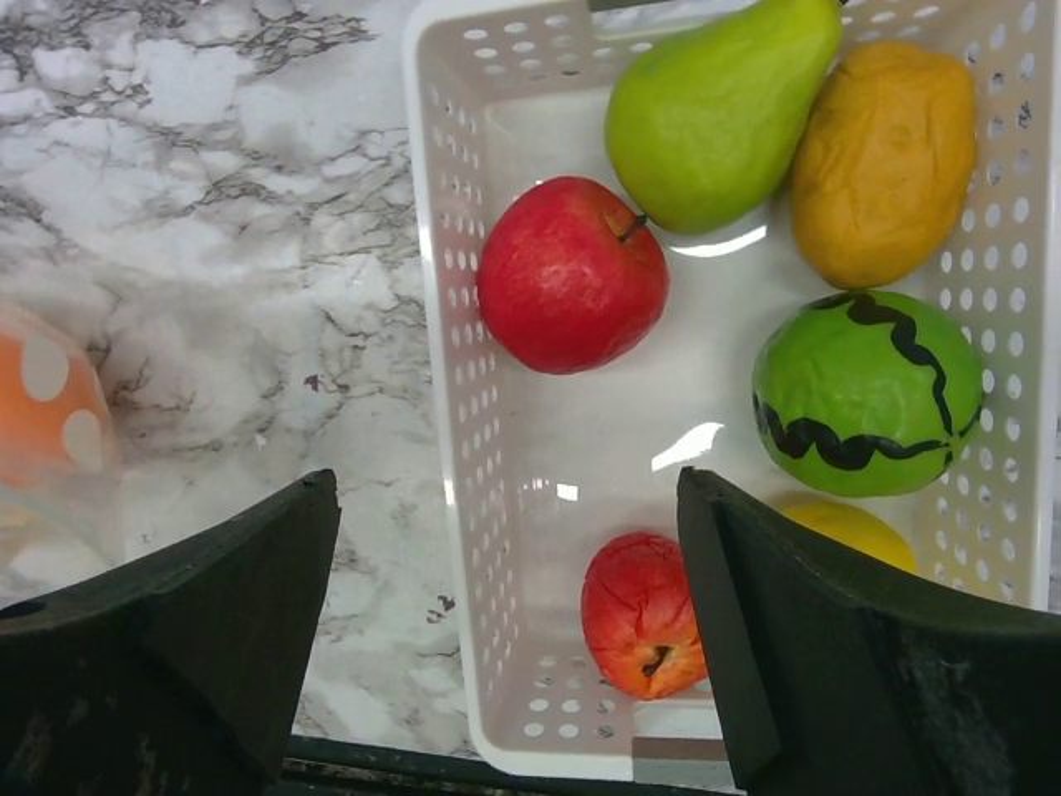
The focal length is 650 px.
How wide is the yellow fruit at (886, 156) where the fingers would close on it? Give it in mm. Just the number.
60
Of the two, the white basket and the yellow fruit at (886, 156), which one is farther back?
white basket
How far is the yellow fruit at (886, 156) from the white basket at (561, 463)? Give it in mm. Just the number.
186
